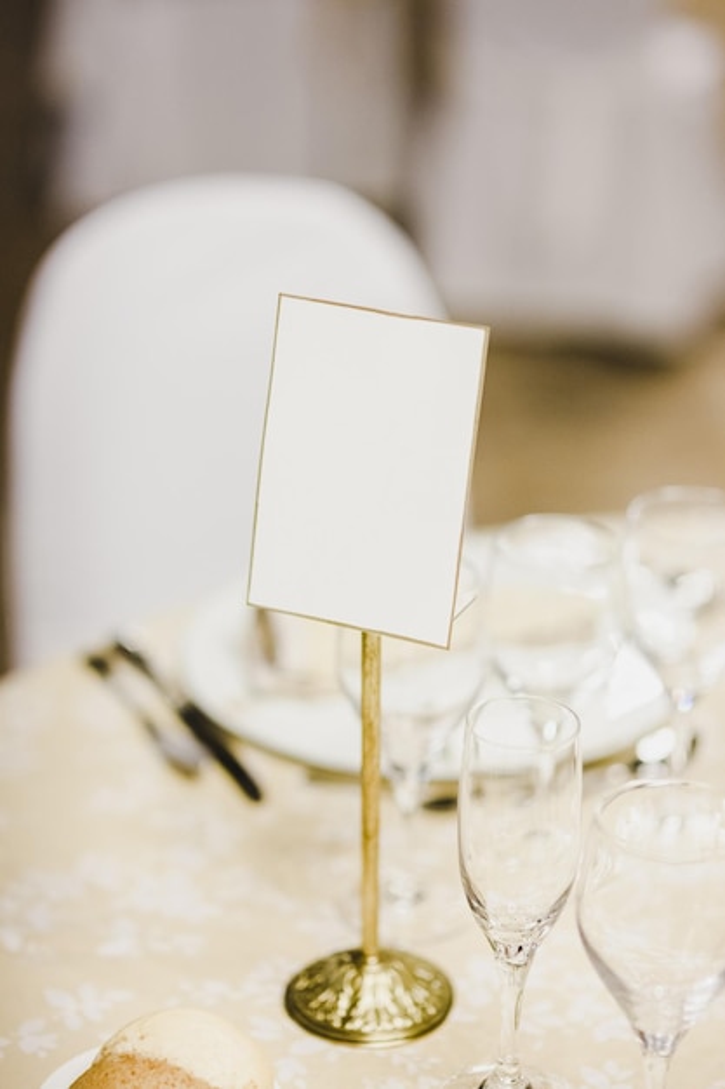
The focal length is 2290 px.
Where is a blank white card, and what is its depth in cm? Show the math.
Pixel: (367, 467)
Endpoints: (357, 627), (378, 310)
Span in pixels = sqrt((378 - 357)**2 + (627 - 310)**2) = 318 px
Real span ~ 14.8 cm
Distance from the camera = focal length * real span / span in pixels = 2290 * 14.8 / 318 = 106.6 cm
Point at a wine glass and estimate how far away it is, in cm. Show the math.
Pixel: (517, 849)
Endpoints: (506, 1086), (524, 696)
Span in pixels = sqrt((524 - 506)**2 + (1086 - 696)**2) = 390 px
Real span ~ 18.3 cm
Distance from the camera = focal length * real span / span in pixels = 2290 * 18.3 / 390 = 107.5 cm
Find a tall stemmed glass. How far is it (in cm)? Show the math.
Pixel: (419, 743)
Endpoints: (402, 935), (465, 559)
Span in pixels = sqrt((465 - 402)**2 + (935 - 559)**2) = 381 px
Real span ~ 21.1 cm
Distance from the camera = focal length * real span / span in pixels = 2290 * 21.1 / 381 = 126.8 cm
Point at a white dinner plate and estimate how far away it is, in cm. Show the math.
Pixel: (334, 714)
Endpoints: (185, 682), (661, 721)
Span in pixels = sqrt((661 - 185)**2 + (721 - 682)**2) = 478 px
Real span ~ 29.7 cm
Distance from the camera = focal length * real span / span in pixels = 2290 * 29.7 / 478 = 142.3 cm
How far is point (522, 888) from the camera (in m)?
1.073
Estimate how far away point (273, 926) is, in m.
1.251
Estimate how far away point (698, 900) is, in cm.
101.1
